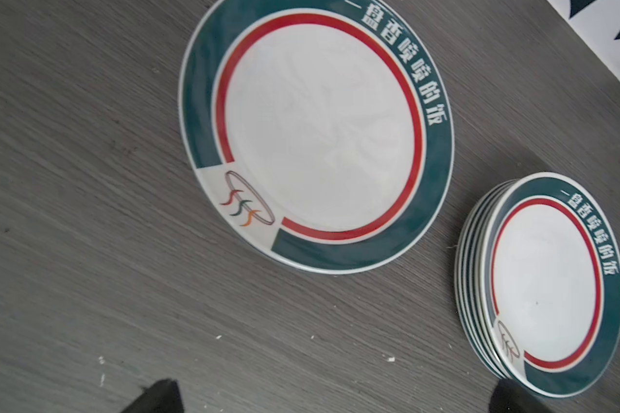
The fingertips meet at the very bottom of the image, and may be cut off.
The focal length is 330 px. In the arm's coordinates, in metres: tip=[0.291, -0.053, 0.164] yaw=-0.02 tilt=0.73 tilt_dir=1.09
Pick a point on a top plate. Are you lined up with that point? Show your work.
Top plate: at (318, 118)
Spot straight below the gripper: (249, 326)
Gap right in the picture ≈ 0.039 m
Gap up in the picture ≈ 0.142 m
Picture right, in the arm's axes = (cos(yaw), sin(yaw)) = (cos(-0.02), sin(-0.02)) = (1.000, -0.020)
Picture up, in the arm's axes = (-sin(yaw), cos(yaw)) = (0.020, 1.000)
Move = gap right * picture right + gap up * picture up = 0.039 * (1.000, -0.020) + 0.142 * (0.020, 1.000) = (0.042, 0.141) m
Goal = tip + move = (0.291, -0.053) + (0.042, 0.141) = (0.333, 0.088) m
Distance to move = sqrt(0.042^2 + 0.141^2) = 0.147 m
Lined up (within 0.02 m)? 0.147 >= 0.02, so no
